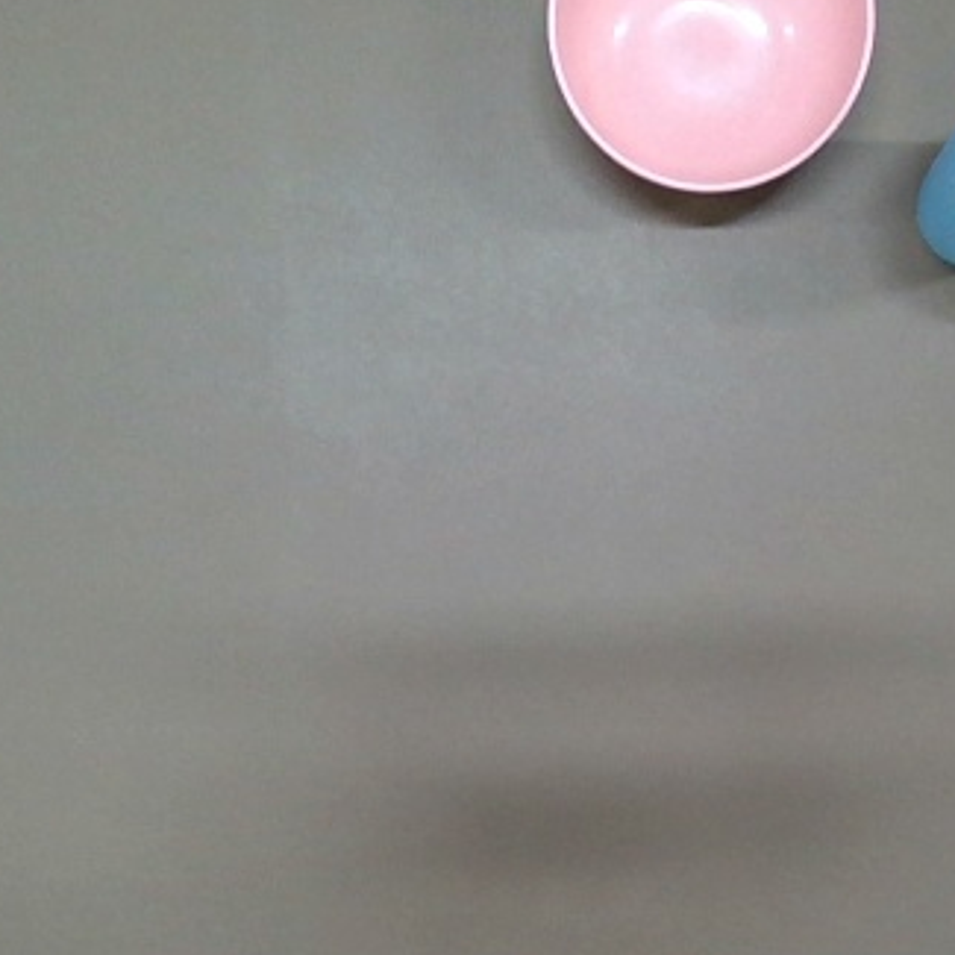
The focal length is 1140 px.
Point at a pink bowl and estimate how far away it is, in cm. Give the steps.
Pixel: (706, 24)
Edge pixels: (550, 48), (871, 48)
Size in pixels = 871 - 550 = 321 px
Actual size ≈ 13.6 cm
Distance = focal length * actual size / size in pixels = 1140 * 13.6 / 321 = 48.3 cm
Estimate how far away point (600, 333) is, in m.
0.540
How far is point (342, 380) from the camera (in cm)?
54.2
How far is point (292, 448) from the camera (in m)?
0.547
